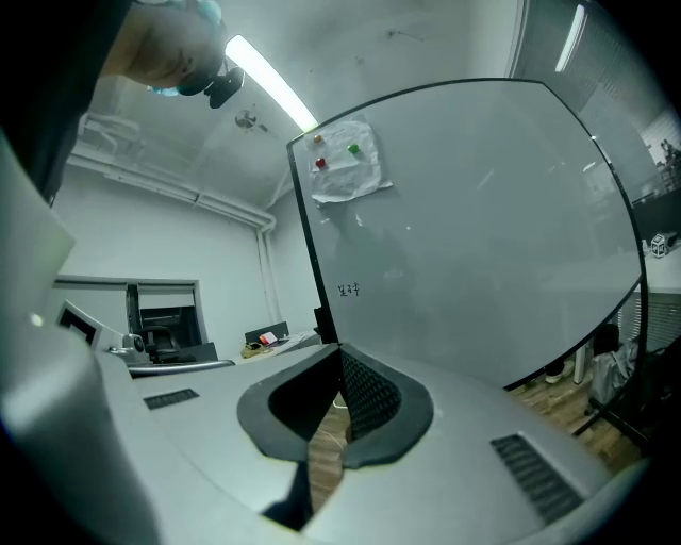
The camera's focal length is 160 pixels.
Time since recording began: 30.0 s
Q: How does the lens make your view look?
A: Strongly curved, with dark corners
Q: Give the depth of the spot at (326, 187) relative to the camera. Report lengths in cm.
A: 40.6
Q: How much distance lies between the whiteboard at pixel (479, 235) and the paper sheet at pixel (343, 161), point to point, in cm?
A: 38.4
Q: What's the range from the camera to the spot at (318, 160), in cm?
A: 41.2
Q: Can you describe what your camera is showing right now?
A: A fisheye view of an indoor room shows a large whiteboard with a crumpled paper on it, a black and grey gripper in front, and part of a person's head at the upper left.
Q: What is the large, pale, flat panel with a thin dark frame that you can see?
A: It is a whiteboard.
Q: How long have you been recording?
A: 30.0 seconds
